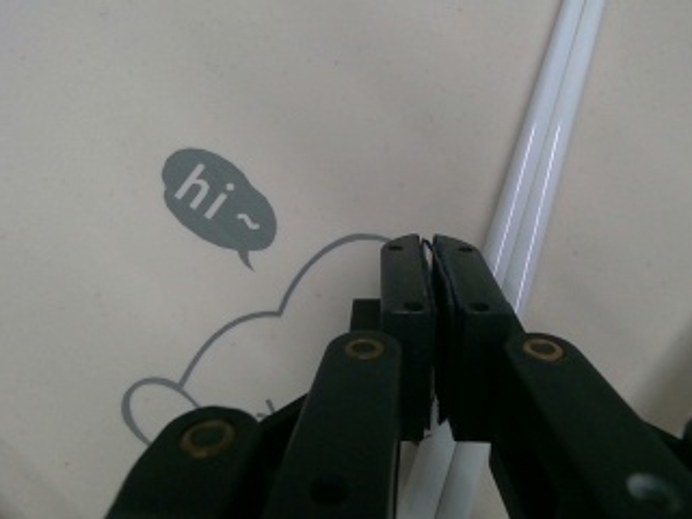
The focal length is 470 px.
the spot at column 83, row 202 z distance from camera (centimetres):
11.6
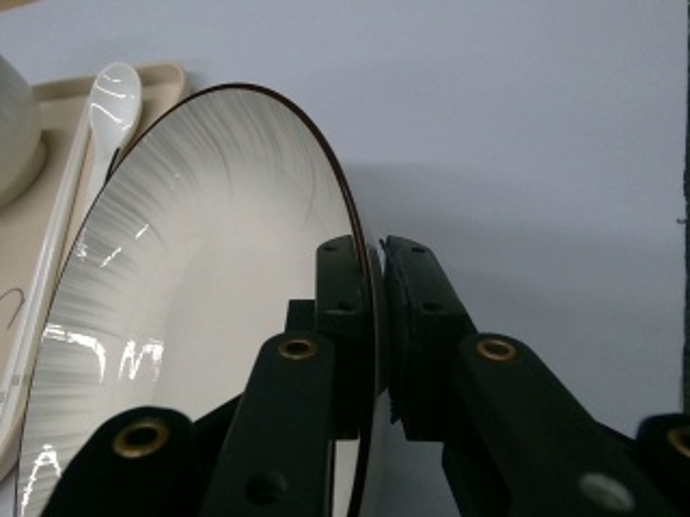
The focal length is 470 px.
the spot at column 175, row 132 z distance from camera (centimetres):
19.0
